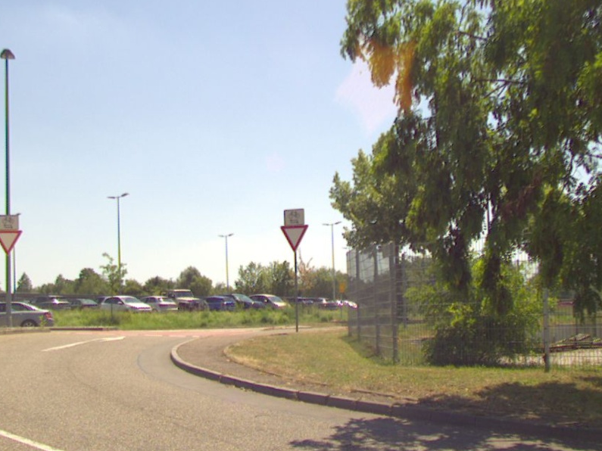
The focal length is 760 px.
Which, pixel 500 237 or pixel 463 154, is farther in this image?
pixel 500 237

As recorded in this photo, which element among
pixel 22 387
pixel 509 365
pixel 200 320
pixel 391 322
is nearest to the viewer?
pixel 22 387

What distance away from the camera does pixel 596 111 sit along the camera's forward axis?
7624 millimetres

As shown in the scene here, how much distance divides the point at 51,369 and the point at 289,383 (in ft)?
15.8

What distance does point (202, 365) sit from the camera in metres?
12.7

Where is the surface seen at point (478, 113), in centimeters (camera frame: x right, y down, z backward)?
(199, -122, -876)

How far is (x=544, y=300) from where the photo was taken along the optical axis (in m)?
11.9

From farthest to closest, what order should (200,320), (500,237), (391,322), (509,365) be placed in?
(200,320)
(391,322)
(509,365)
(500,237)

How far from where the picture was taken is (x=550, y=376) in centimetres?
988

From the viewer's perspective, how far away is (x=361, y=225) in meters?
30.0

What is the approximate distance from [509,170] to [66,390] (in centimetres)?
653

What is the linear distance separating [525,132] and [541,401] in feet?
9.81

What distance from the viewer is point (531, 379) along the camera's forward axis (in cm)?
969

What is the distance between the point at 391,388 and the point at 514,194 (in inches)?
107

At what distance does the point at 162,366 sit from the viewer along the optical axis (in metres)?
13.7

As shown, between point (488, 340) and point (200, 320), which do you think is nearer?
point (488, 340)

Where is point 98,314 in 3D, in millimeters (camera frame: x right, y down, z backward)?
(-11992, 5128, -43860)

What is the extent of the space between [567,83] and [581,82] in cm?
18

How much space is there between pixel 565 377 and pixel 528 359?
209 cm

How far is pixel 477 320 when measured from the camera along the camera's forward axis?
12.0 metres

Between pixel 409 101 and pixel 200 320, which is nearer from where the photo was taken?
pixel 409 101

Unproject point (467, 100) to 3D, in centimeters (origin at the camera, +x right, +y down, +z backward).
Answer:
(190, -139, -901)

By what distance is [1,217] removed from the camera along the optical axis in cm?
2186
